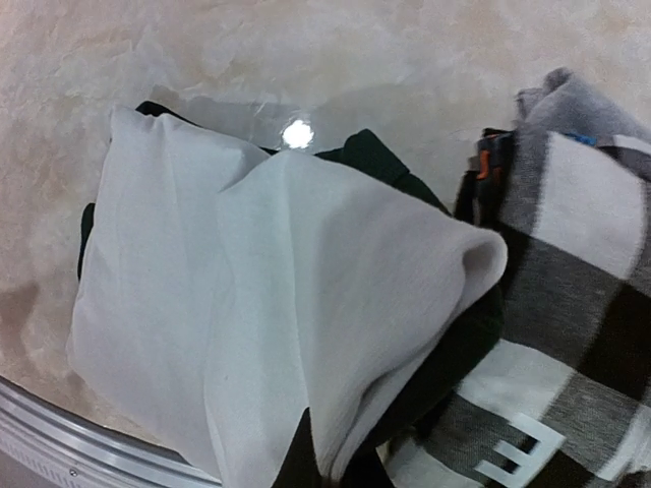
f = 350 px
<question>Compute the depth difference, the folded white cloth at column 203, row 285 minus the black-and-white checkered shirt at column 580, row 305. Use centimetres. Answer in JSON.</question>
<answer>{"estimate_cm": 6.2}</answer>
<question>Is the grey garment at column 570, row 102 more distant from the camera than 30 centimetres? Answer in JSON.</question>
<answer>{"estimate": false}</answer>
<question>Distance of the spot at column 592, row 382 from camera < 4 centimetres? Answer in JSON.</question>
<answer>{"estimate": false}</answer>
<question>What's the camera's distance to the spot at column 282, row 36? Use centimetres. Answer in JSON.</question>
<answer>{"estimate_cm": 19.3}</answer>
